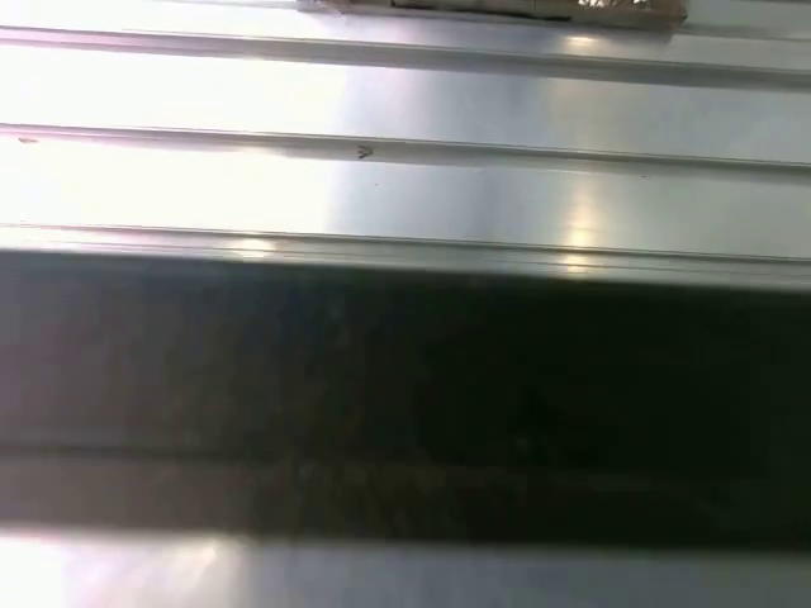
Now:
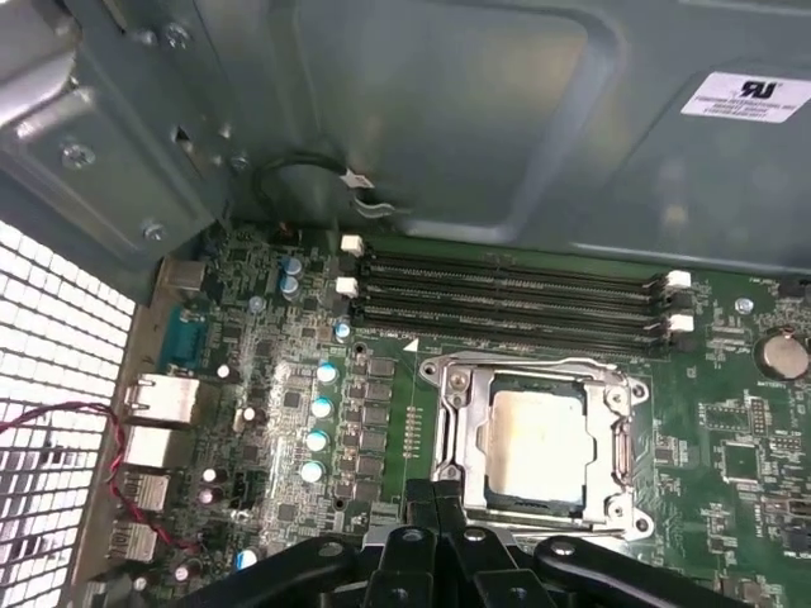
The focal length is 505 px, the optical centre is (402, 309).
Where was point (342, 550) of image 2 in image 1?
on the gripper
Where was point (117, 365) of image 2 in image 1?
out of view
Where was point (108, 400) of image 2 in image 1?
out of view
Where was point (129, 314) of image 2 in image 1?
out of view
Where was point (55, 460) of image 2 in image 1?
out of view
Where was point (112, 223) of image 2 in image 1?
out of view
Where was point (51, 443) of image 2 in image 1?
out of view
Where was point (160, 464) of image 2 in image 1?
out of view
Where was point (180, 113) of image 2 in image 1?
out of view
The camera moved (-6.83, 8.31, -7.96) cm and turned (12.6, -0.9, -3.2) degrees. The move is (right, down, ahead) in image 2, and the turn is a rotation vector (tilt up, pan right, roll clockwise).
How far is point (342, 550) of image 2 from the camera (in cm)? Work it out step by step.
Match in image 1: it moves with the camera, so can't triangulate
Depth by eye ≈ 10.6 cm
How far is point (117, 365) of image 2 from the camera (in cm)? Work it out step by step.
Match in image 1: out of view, so can't triangulate
Depth by eye ≈ 18.4 cm
